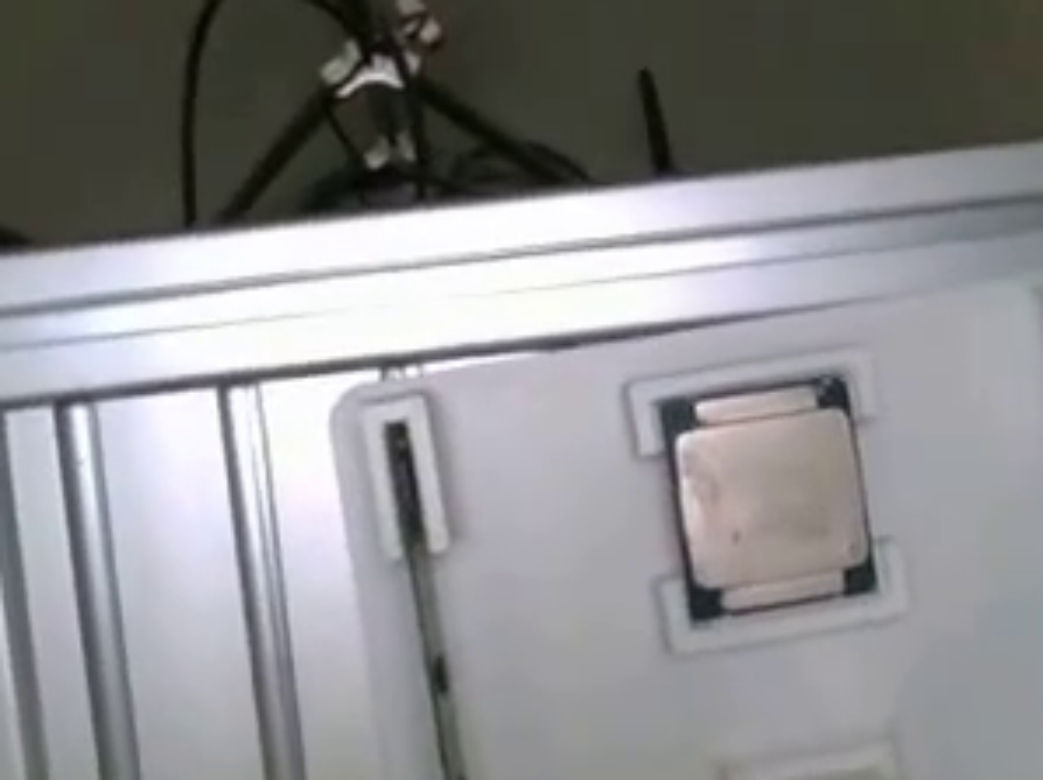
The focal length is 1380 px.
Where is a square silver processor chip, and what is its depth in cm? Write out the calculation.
Position in the image: (761, 456)
Endpoints: (755, 392), (784, 603)
Apparent span = √((784 - 755)² + (603 - 392)²) = 213 px
True span ≈ 5.0 cm
Depth = focal length × true span / apparent span = 1380 × 5.0 / 213 = 32.4 cm
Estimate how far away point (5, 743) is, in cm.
32.8
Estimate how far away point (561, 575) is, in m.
0.329
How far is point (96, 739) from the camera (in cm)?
33.0
